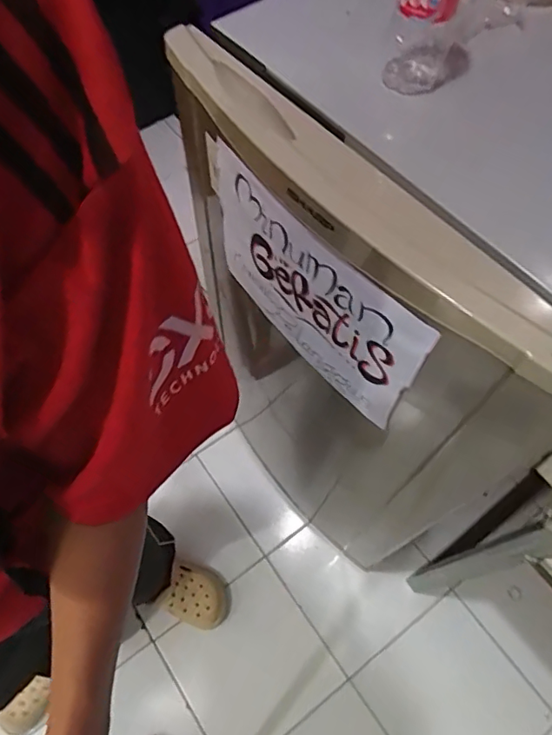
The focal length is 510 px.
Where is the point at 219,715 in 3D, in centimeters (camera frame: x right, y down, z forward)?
(-11.6, 71.2, 104.8)

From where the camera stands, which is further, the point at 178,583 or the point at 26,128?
the point at 178,583

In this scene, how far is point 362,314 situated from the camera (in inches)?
18.36

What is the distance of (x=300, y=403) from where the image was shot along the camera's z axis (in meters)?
1.289

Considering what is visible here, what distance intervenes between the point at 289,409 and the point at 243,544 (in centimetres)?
33.9

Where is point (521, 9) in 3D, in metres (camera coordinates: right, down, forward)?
(0.255, -0.373, 0.545)

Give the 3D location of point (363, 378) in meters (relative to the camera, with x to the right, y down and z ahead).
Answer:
(0.091, 0.011, 0.538)

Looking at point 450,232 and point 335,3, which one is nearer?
point 450,232

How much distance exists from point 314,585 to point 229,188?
0.929 meters

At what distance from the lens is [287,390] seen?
1297 mm

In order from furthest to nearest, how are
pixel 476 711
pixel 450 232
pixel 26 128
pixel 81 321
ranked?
1. pixel 476 711
2. pixel 450 232
3. pixel 81 321
4. pixel 26 128

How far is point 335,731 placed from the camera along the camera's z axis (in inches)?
41.06

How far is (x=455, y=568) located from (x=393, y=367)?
0.841m

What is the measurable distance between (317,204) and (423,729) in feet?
3.620

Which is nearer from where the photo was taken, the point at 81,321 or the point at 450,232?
the point at 81,321

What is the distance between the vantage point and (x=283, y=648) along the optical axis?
1.112 m

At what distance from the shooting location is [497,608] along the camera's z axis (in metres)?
1.135

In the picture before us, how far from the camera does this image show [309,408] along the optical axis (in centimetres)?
128.0

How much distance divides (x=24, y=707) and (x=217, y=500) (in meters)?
0.549

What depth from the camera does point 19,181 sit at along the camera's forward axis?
0.155 metres

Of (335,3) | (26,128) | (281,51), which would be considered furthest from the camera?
(281,51)

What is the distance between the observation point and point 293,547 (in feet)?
3.905

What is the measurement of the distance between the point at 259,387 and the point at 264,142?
90.2 cm
